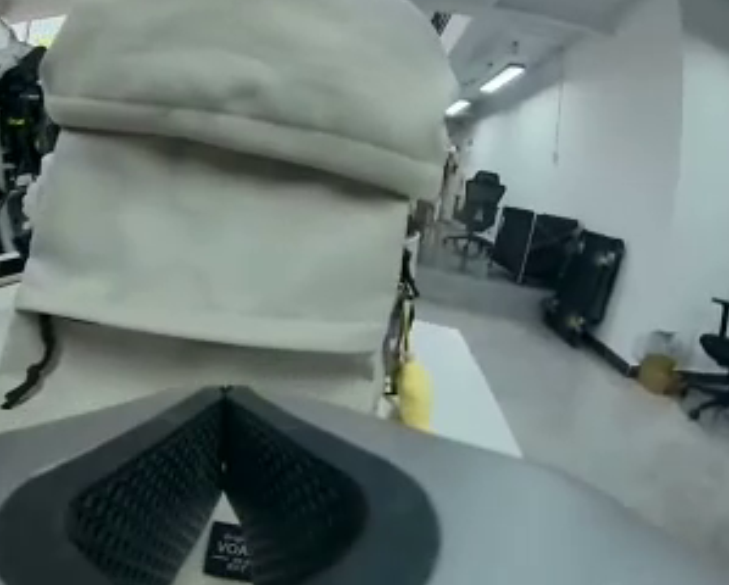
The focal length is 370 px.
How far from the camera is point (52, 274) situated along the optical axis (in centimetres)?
17.1

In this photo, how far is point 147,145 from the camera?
175 mm

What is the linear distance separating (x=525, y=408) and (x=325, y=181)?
2.27 m

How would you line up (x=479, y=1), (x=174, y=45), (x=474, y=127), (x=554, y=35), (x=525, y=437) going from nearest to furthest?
(x=174, y=45) → (x=525, y=437) → (x=479, y=1) → (x=554, y=35) → (x=474, y=127)

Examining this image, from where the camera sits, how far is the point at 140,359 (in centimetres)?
19.8

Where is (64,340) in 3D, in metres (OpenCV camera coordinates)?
(-0.184, 0.041, 0.184)

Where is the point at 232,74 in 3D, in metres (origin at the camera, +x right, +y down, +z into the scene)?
(-0.064, -0.116, 0.163)

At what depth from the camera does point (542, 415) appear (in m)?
2.09

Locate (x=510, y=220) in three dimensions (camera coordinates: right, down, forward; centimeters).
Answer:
(159.1, -71.3, 403.9)

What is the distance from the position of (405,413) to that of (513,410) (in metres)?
1.97

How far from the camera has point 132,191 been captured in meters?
0.18

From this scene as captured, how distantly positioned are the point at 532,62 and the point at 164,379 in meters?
5.32

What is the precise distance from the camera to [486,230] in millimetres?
4820

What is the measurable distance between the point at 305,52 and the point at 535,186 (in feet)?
15.64

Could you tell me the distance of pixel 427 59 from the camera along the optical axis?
207 millimetres

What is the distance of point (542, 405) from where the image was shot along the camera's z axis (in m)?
2.20

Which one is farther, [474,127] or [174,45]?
[474,127]

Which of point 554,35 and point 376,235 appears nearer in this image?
point 376,235

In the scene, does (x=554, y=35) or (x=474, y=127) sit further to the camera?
(x=474, y=127)

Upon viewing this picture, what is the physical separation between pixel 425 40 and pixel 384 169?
0.10 meters

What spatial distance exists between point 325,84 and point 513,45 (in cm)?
489.4

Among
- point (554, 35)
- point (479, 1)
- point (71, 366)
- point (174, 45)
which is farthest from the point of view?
point (554, 35)

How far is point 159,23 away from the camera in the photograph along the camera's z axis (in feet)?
0.48
